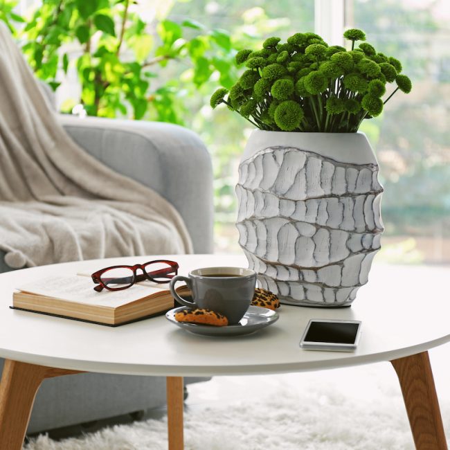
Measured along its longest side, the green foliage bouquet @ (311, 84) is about 0.27 m.
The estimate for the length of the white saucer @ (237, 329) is 0.14 m.
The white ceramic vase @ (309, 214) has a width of 0.20 m.
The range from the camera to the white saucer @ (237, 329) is 1.45 m.
